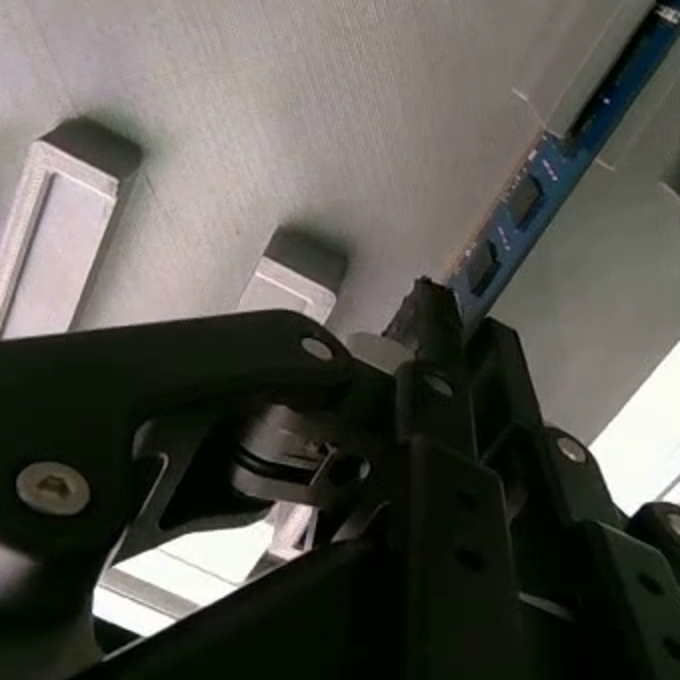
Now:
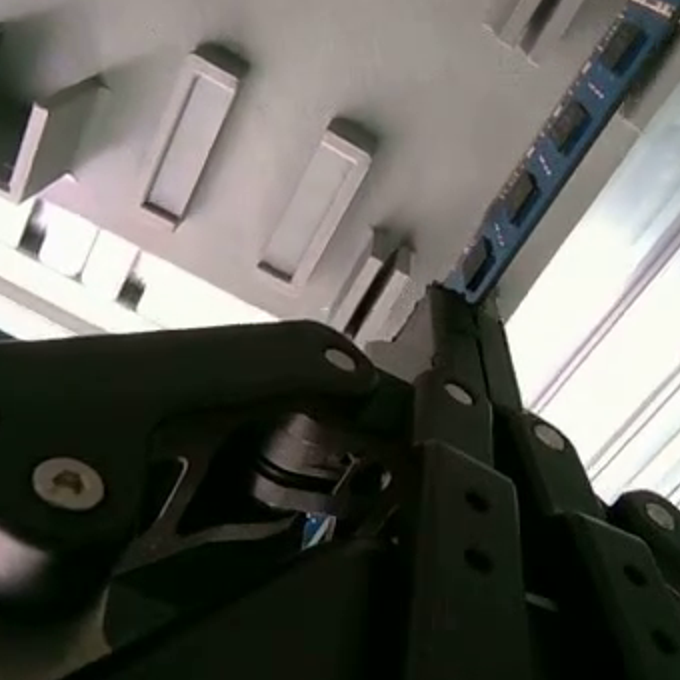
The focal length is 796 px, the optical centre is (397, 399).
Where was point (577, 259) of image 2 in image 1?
[642, 418]
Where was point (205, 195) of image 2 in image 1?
hidden
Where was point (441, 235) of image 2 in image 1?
hidden
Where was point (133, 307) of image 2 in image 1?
hidden
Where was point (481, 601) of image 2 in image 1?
on the gripper
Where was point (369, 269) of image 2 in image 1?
hidden
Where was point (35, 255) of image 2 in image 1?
out of view
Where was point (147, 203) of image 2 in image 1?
out of view
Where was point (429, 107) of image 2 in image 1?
[424, 212]
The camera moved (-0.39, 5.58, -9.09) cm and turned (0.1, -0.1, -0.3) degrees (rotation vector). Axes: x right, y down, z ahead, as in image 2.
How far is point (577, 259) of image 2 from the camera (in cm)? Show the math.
In image 1: (642, 418)
Lens distortion: small
With the camera's turn undone = (642, 418) rotated by (-0.1, 0.1, 0.3) degrees = (643, 421)
Shift in y = 421 - 259 = 162 px
Pixels from centre = 421 - 399 = 22 px
Depth = (focal length * move down - pixels from centre * move ahead) / shift = (796 * 5.58 - 22 * (-9.09)) / 162 = (4441.68 - (-199.98)) / 162 = 4641.66 / 162 = 28.7 cm
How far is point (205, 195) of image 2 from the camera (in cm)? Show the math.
In image 1: hidden, so can't triangulate
Estimated depth ≈ 27.3 cm
